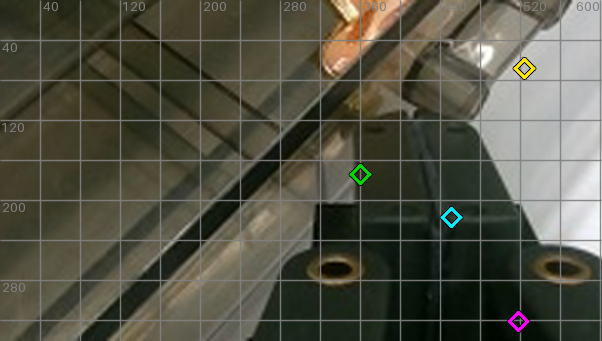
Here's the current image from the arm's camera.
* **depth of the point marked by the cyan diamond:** 81 mm
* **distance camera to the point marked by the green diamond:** 94 mm
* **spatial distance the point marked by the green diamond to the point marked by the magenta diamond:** 33 mm
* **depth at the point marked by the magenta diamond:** 70 mm
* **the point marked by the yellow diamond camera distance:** 167 mm
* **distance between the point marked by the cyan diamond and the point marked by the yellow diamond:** 99 mm
